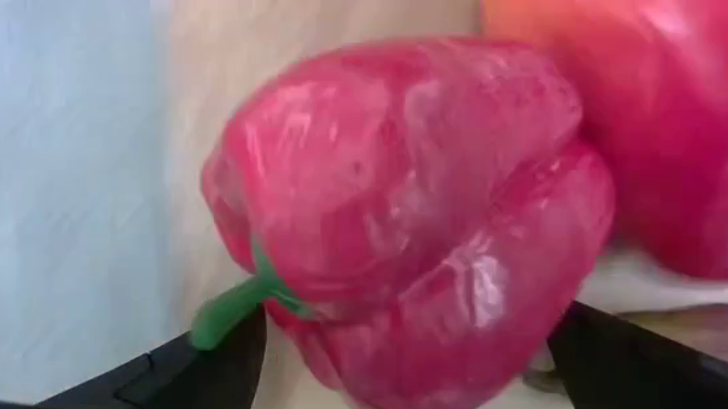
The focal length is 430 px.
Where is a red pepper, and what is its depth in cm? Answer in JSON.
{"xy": [411, 185], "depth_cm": 7.0}
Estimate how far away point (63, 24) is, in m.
0.107
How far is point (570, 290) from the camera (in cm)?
8.7
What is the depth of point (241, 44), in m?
0.115
